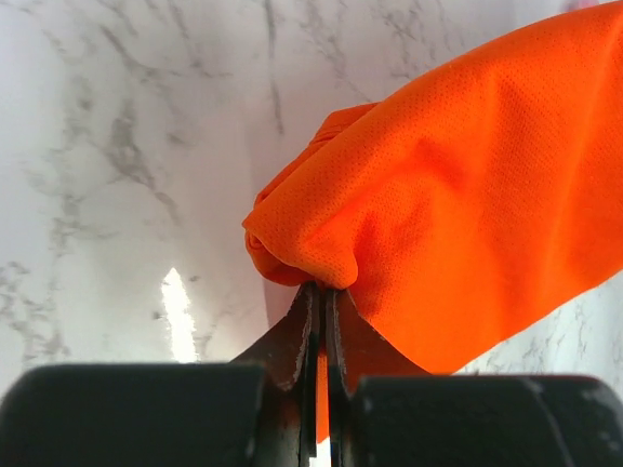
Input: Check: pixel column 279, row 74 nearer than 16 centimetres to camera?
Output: no
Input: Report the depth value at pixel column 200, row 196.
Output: approx. 19 centimetres
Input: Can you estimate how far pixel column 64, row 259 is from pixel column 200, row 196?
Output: approx. 6 centimetres
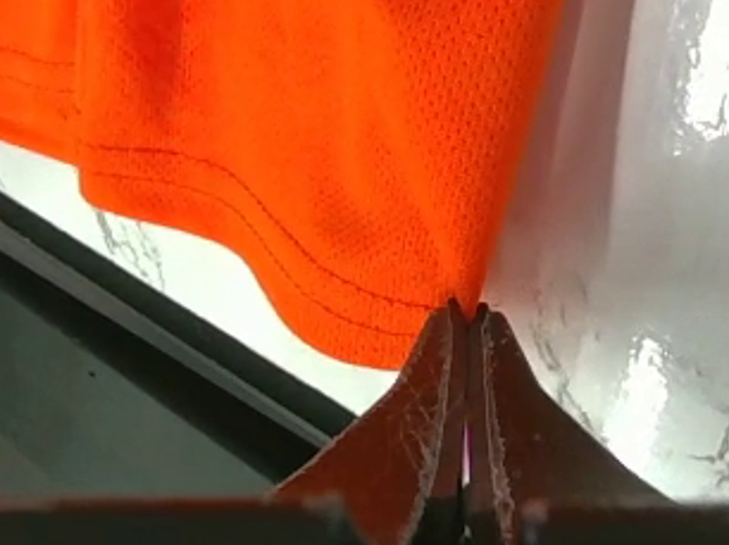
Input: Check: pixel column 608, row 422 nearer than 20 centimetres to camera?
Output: yes
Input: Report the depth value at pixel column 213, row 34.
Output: approx. 17 centimetres
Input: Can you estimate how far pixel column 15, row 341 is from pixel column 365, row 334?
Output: approx. 19 centimetres
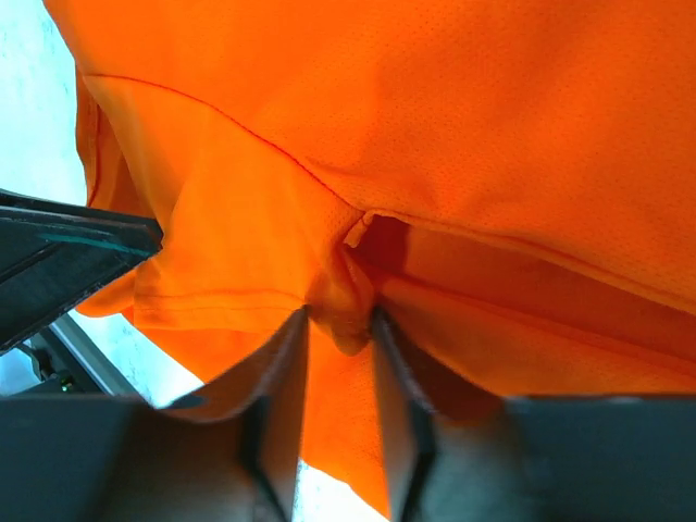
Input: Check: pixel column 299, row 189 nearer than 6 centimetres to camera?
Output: no
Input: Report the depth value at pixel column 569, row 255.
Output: approx. 10 centimetres
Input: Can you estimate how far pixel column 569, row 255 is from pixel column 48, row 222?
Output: approx. 18 centimetres
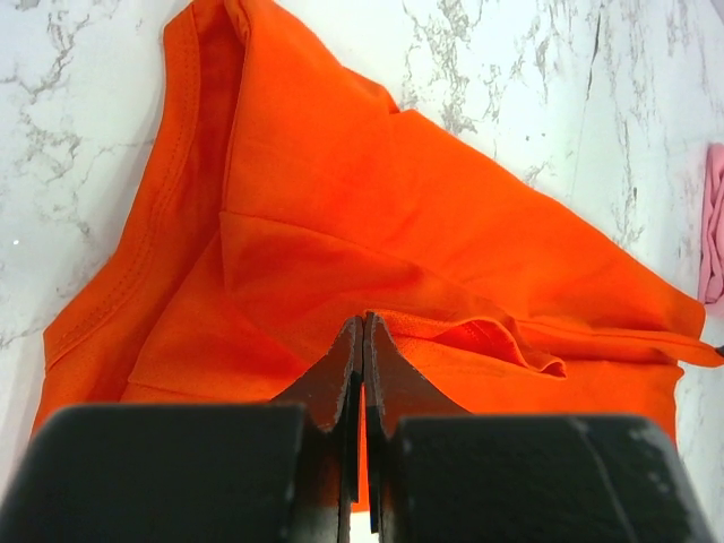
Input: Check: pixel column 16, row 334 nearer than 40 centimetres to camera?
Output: yes
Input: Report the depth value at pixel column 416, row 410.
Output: approx. 8 centimetres
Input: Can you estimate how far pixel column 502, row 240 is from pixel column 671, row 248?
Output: approx. 31 centimetres
